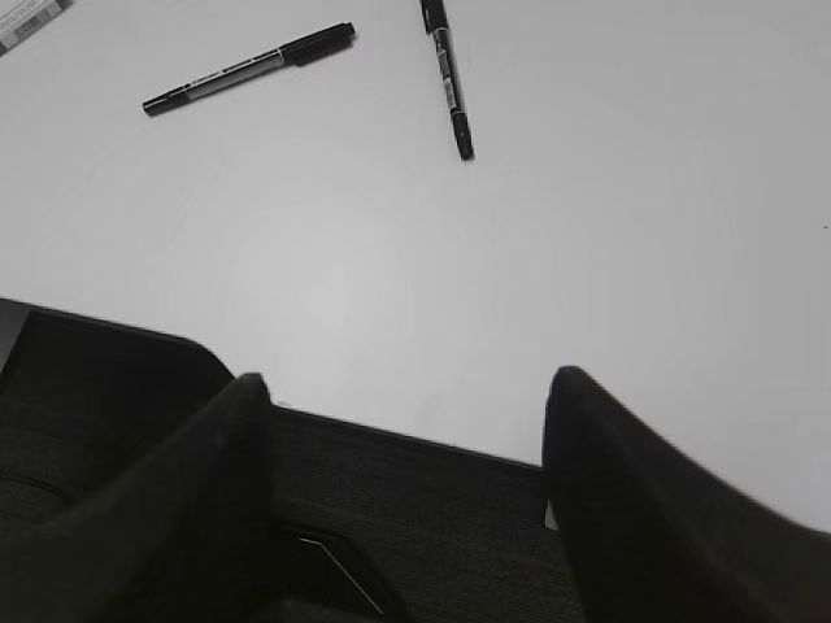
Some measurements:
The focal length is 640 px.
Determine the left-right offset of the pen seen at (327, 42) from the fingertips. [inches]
1.8 inches left.
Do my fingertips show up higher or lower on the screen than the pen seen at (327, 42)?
The fingertips are lower in the image.
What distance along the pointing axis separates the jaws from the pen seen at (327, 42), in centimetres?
32.6 centimetres or so.
